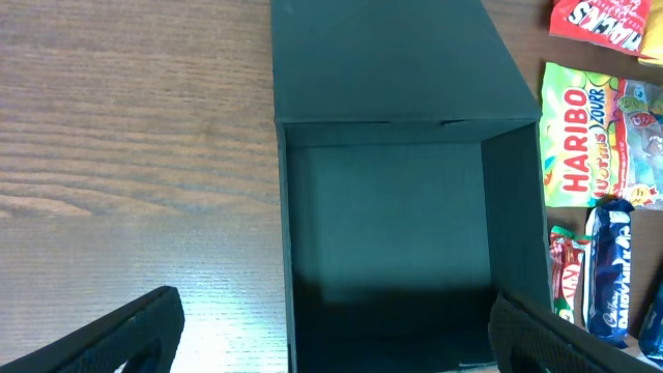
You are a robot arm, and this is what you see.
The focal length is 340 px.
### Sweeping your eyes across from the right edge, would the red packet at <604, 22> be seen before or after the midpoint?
before

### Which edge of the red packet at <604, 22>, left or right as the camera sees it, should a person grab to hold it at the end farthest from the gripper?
right

